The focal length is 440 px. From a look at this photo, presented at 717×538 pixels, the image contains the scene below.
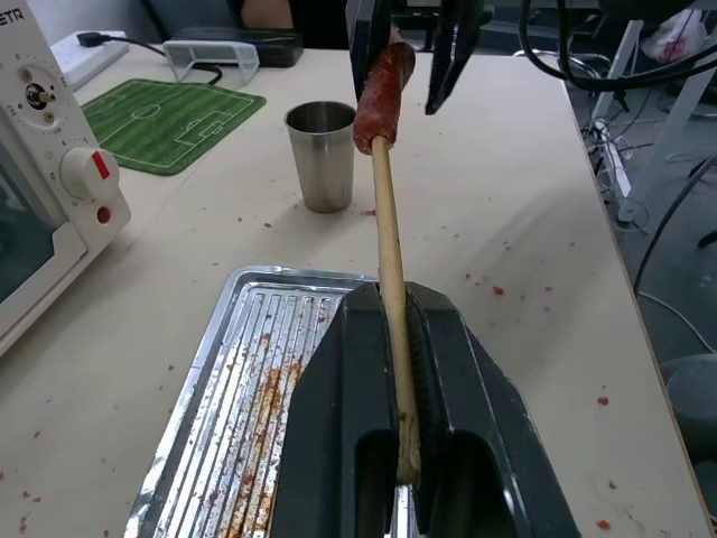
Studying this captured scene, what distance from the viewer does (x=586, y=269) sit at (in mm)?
337

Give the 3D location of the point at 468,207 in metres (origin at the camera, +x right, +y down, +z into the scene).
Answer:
(0.105, -0.058, 0.400)

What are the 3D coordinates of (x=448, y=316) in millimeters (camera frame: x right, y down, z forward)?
(16, 8, 76)

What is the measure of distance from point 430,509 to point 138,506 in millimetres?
219

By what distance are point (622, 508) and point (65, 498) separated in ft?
0.952

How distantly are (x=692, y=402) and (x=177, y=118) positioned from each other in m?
0.623

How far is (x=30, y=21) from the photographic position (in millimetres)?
269

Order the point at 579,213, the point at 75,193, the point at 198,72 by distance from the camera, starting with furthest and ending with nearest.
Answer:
1. the point at 198,72
2. the point at 579,213
3. the point at 75,193

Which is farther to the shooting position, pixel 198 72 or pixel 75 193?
pixel 198 72

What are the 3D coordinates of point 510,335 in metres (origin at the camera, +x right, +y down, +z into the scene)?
(0.106, 0.044, 0.297)

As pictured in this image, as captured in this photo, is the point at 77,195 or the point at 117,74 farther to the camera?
the point at 117,74

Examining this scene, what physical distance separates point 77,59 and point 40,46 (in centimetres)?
47.3

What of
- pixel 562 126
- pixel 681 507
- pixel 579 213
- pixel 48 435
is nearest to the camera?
pixel 681 507

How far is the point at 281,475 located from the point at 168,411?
242mm

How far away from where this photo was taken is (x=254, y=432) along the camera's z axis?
0.833 ft

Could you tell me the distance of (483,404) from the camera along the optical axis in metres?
0.061

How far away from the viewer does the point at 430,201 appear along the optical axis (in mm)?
410

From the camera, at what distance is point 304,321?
31.0cm

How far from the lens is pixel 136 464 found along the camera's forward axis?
244 mm

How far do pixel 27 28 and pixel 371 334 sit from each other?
0.323 meters

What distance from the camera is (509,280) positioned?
333 millimetres

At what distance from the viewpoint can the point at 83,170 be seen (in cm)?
29.9

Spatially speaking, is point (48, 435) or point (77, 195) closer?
point (48, 435)
